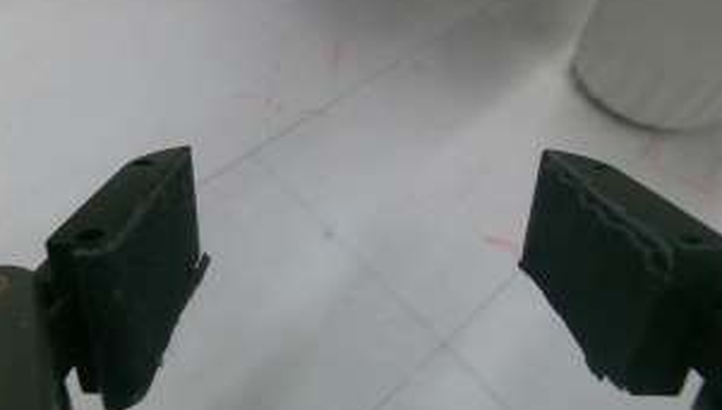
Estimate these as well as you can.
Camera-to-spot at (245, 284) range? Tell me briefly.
Around 15.5 centimetres.
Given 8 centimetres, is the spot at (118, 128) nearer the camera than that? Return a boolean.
false
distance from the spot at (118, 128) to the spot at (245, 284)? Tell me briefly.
Roughly 7.8 centimetres.
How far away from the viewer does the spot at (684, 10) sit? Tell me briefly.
The spot at (684, 10) sits about 17.1 centimetres away.
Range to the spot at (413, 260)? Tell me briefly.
It's about 16.8 centimetres away.
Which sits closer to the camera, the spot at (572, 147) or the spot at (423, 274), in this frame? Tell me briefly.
The spot at (423, 274) is in front.
